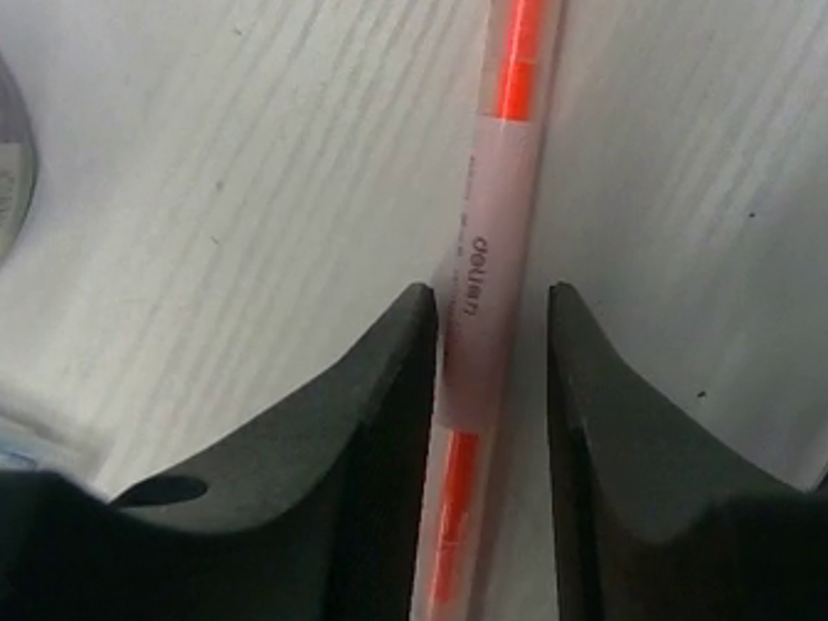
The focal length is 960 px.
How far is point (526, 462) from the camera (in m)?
0.16
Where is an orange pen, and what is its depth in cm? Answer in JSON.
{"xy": [499, 198], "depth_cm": 14.4}
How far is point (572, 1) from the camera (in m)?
0.15
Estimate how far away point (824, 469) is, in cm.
15.4
